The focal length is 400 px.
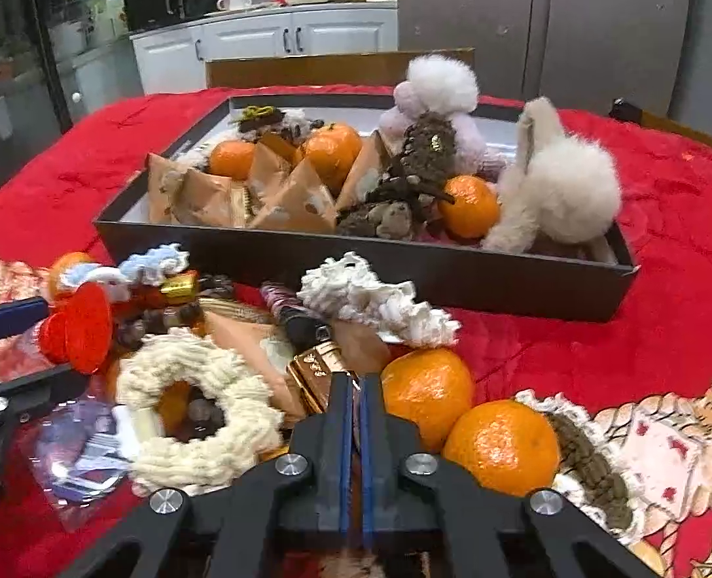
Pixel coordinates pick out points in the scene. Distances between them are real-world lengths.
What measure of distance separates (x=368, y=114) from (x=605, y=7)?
103.4 cm

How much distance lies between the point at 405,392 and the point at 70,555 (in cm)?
16.0

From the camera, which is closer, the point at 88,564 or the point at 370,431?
the point at 88,564

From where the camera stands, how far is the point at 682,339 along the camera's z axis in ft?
0.57

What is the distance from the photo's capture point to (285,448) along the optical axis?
0.12m

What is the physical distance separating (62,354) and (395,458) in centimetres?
13.8

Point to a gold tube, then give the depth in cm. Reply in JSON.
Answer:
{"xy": [315, 371], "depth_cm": 13.6}

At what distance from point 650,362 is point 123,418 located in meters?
0.24

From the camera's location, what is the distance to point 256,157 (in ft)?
0.80

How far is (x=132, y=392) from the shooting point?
5.02 inches

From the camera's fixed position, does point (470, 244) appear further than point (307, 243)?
Yes

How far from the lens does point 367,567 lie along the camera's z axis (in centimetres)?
11.8

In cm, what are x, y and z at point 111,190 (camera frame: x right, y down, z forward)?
(-22.8, -9.1, 31.8)

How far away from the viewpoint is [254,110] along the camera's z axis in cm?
30.1

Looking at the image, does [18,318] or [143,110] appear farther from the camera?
[143,110]

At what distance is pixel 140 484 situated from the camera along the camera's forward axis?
10.2cm

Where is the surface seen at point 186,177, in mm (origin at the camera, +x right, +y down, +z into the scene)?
(-101, -66, 217)

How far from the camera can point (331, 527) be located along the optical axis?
6.6 centimetres
